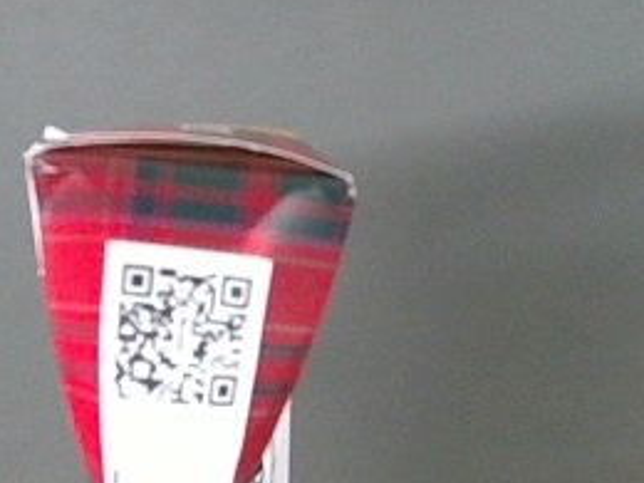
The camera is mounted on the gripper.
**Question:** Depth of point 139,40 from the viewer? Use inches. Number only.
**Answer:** 19.5

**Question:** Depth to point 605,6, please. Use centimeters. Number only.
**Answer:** 51.4

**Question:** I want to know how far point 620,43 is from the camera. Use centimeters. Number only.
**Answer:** 51.9

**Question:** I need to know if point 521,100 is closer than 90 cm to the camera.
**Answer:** Yep

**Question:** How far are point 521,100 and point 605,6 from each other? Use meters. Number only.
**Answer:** 0.064

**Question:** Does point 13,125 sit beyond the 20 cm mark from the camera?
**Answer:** Yep

